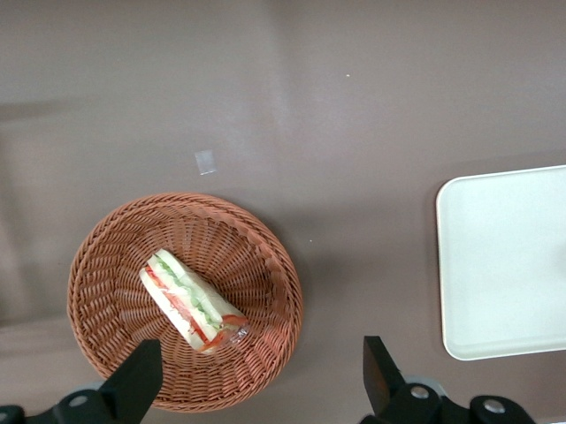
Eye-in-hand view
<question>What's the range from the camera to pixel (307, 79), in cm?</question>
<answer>From where the picture was taken, pixel (307, 79) is about 44 cm away.</answer>
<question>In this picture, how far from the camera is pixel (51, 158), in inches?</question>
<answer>From the viewpoint of this photo, pixel (51, 158) is 18 in away.</answer>
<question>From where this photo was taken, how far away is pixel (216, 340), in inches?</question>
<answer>Pixel (216, 340) has a depth from the camera of 15 in.</answer>
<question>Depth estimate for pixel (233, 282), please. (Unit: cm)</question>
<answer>The distance between the lens and pixel (233, 282) is 47 cm.</answer>
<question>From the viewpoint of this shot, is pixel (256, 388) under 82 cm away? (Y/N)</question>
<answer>Y</answer>
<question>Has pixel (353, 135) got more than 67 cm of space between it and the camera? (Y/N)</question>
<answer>N</answer>
